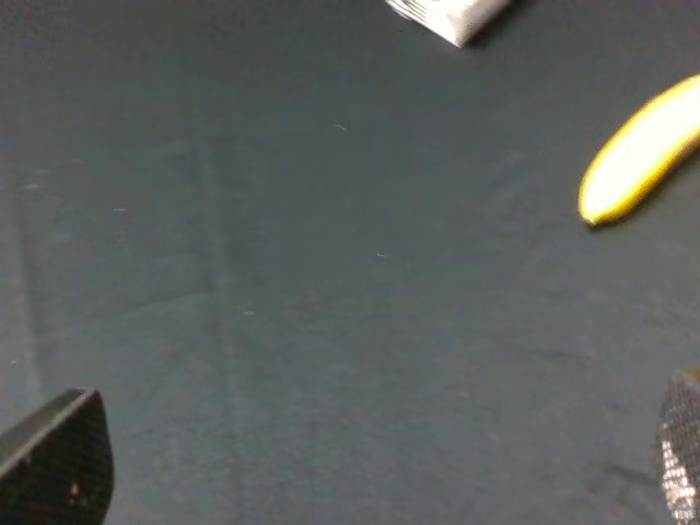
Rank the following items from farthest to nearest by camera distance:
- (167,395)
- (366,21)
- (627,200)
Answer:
(366,21), (627,200), (167,395)

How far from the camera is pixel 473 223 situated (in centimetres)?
40.9

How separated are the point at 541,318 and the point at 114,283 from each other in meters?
0.249

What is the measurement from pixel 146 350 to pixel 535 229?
24.0 centimetres

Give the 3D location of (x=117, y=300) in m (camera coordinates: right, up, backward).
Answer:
(-0.138, -0.020, -0.385)

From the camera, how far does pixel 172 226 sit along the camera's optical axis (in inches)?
16.06

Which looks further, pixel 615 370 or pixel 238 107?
pixel 238 107

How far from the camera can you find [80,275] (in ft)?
1.288

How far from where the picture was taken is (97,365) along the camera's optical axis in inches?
14.47

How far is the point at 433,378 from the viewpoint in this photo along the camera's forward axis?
0.364 meters

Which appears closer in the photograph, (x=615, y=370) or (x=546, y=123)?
(x=615, y=370)

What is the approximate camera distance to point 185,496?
0.337 meters

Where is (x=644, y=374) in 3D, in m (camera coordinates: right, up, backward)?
(0.157, -0.059, -0.365)

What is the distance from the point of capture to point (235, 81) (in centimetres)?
46.2

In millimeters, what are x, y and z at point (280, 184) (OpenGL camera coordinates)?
(-49, 52, -422)

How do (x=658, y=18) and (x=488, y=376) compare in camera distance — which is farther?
(x=658, y=18)

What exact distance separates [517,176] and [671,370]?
146 millimetres

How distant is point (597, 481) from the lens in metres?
0.340

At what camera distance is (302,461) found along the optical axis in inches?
13.55

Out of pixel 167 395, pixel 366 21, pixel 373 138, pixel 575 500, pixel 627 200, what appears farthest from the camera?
pixel 366 21

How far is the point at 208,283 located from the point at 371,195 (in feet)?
0.377

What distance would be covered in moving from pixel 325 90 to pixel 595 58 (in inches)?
7.56

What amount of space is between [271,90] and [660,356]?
297 millimetres
